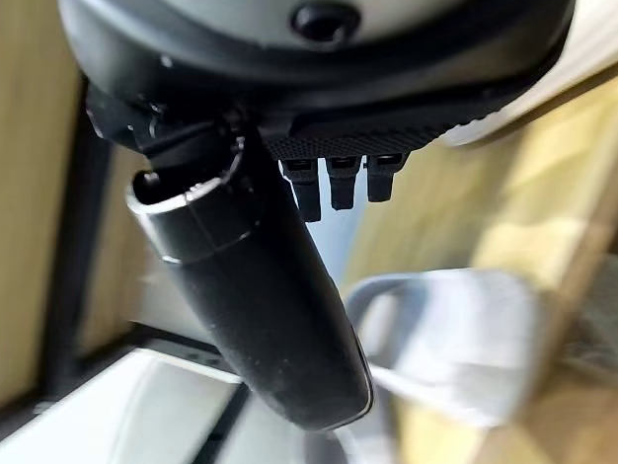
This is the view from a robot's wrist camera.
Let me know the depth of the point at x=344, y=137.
The point at x=344, y=137 sits about 6.5 cm away.

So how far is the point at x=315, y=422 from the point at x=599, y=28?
Best guess: 18.3 cm.

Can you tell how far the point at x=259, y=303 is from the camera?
It's roughly 6.3 cm from the lens.

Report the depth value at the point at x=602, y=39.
I'd say 11.5 cm.

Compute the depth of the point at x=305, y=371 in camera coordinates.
I'd estimate 7.5 cm.

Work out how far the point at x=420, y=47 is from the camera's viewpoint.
Depth: 4.2 cm.

